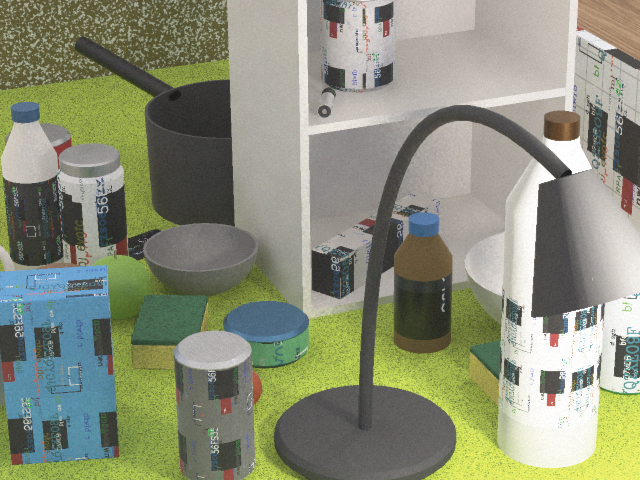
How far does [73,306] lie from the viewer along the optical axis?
1490mm

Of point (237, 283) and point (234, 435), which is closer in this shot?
point (234, 435)

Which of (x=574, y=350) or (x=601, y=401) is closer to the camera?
(x=574, y=350)

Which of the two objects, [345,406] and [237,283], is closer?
[345,406]

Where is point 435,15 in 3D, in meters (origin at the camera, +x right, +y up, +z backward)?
(0.129, 0.251, -1.960)

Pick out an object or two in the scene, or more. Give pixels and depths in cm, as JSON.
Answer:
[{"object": "can", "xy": [215, 406], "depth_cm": 147.3}]

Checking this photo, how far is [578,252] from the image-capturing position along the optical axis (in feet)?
3.998

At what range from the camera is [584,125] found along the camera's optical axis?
2.214 m

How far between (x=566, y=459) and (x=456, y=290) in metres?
0.358

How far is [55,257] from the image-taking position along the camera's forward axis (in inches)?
74.53

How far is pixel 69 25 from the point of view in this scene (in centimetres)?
244.3

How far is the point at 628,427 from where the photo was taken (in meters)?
1.594

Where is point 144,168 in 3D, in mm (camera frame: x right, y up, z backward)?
(-218, 89, -2175)

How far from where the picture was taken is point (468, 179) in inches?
81.14

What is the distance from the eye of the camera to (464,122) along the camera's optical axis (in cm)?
202.8

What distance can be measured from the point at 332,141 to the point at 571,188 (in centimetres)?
76.3

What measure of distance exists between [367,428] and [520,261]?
0.216 m

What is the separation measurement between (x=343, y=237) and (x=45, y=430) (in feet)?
1.442
